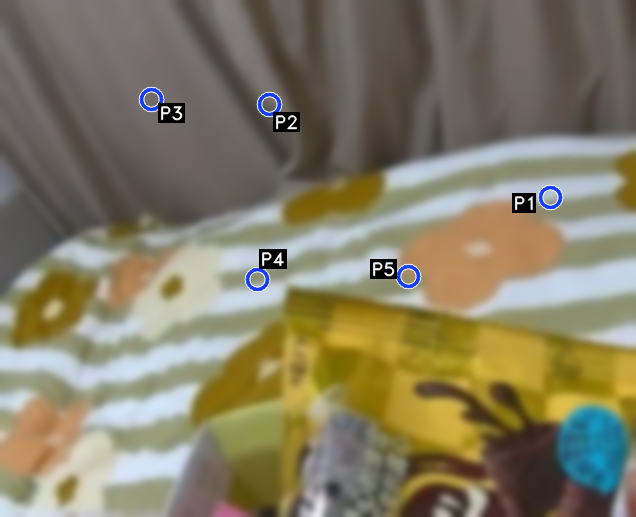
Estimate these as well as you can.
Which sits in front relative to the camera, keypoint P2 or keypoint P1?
Keypoint P1.

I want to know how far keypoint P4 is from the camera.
Approximately 112.3 centimetres.

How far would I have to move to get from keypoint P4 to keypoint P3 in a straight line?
Approximately 72.3 centimetres.

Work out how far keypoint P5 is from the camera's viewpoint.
Approximately 89.6 centimetres.

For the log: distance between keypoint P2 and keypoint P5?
Approximately 72.6 centimetres.

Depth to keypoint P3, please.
Approximately 145.6 centimetres.

